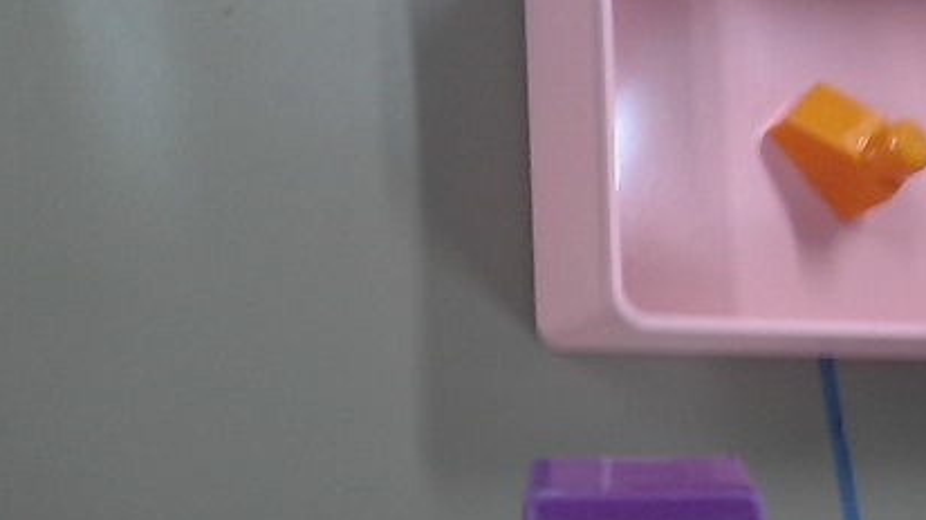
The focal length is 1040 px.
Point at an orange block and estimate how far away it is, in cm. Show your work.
Location: (855, 153)
Edge pixels: (809, 90), (896, 190)
Size in pixels = sqrt((896 - 809)^2 + (190 - 90)^2) = 133 px
Actual size ≈ 6.7 cm
Depth = focal length * actual size / size in pixels = 1040 * 6.7 / 133 = 52.4 cm
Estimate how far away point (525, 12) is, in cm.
48.8
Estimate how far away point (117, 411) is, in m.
0.403
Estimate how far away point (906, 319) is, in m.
0.554
